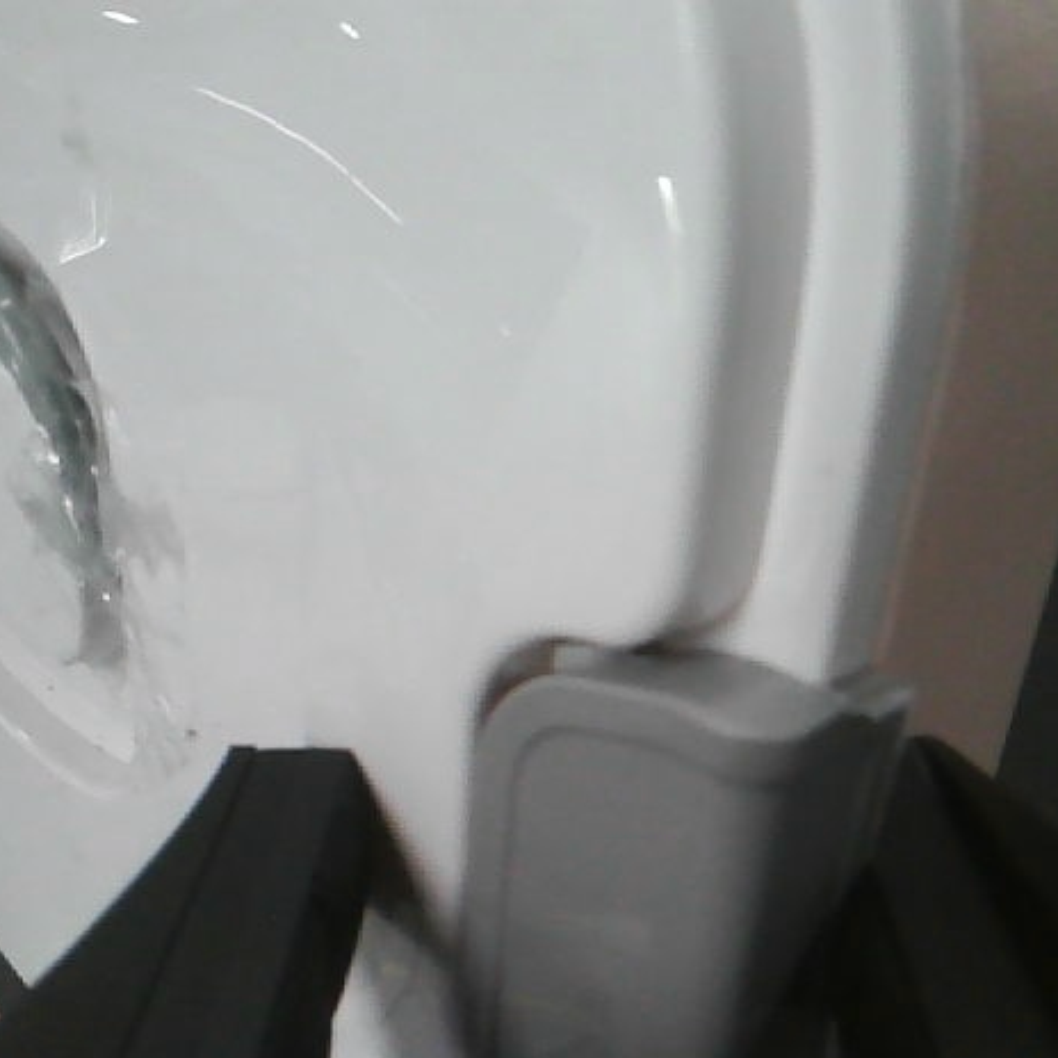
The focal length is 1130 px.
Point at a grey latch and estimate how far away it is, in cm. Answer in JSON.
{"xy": [676, 808], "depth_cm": 7.9}
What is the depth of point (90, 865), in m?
0.175
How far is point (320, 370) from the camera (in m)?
0.102
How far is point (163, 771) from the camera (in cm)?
14.5
